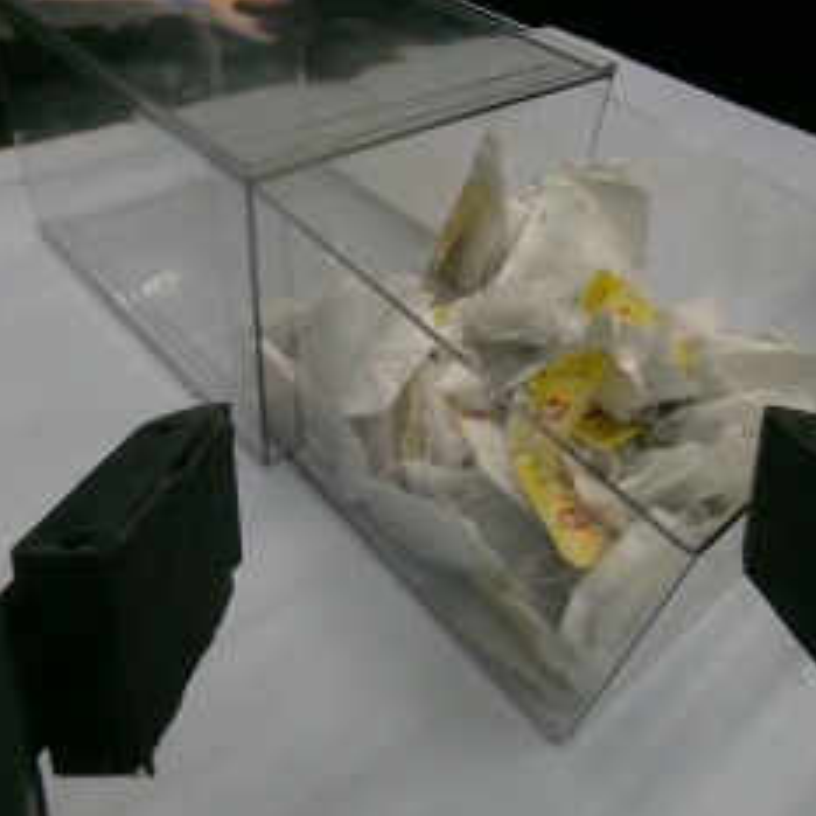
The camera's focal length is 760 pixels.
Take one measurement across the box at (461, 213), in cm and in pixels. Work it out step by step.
Physical size ≈ 18.3 cm
Edge pixels: (245, 444), (602, 64)
Size in the image = √((602 - 245)² + (444 - 64)²) = 521 px
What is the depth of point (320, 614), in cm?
23.0
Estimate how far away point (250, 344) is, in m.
0.230
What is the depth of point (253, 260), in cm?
20.7
